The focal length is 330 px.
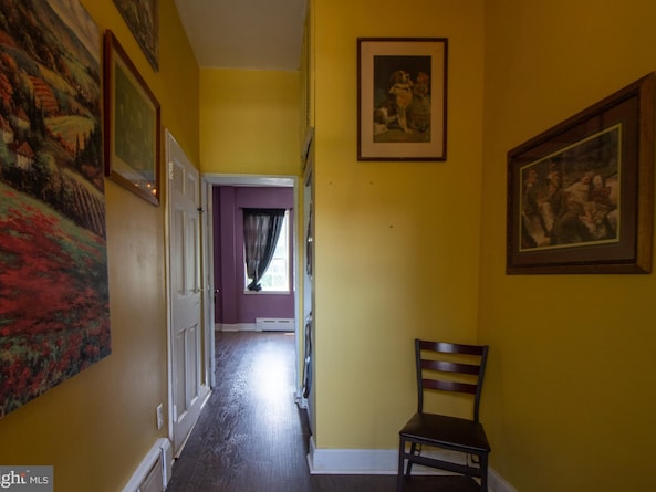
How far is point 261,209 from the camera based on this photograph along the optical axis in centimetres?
633

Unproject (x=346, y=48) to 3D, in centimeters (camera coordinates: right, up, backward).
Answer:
(12, 122, -202)

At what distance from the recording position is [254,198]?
20.7ft

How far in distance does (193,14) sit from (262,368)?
3662mm

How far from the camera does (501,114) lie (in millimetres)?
1847

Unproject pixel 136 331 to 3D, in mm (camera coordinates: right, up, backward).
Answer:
(-943, -420, -1617)

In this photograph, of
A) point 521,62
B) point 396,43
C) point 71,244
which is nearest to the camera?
point 71,244

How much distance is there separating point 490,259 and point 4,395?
6.90ft

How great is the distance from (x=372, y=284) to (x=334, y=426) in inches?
36.1

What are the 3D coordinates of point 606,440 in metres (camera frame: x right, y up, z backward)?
(1.00, -0.70, -1.18)

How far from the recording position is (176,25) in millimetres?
2379

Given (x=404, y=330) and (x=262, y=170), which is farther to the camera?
(x=262, y=170)

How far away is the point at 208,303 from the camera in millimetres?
3220

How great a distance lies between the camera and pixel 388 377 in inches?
81.5

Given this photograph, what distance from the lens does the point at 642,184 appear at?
1.04m

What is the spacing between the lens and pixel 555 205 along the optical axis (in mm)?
1418

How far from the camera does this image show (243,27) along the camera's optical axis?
2.61m

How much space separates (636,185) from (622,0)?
65 cm

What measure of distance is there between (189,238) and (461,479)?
102 inches

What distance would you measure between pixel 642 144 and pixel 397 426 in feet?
6.13

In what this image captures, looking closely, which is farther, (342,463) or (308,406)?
(308,406)

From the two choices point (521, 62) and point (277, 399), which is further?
point (277, 399)

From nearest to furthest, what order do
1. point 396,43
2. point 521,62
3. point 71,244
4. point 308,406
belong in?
point 71,244 < point 521,62 < point 396,43 < point 308,406
